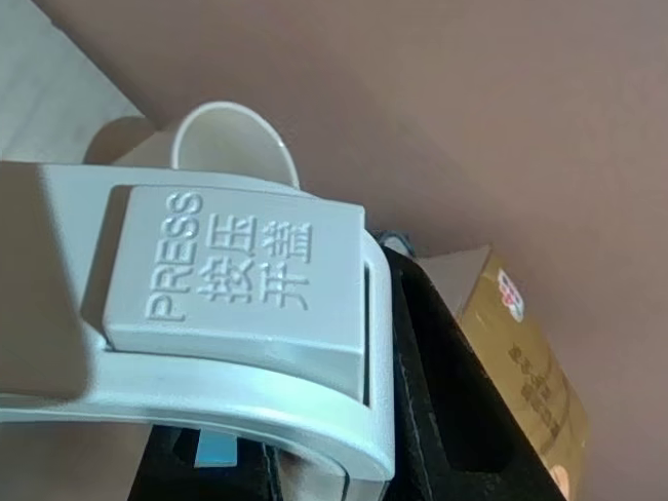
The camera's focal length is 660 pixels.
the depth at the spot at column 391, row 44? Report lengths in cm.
~31.3 cm
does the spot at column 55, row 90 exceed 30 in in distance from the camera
no
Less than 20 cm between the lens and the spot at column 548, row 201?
no
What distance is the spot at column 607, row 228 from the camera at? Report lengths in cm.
~36.0 cm
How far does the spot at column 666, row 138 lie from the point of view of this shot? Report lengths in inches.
~12.2 in
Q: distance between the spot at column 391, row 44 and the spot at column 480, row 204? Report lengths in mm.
~107 mm
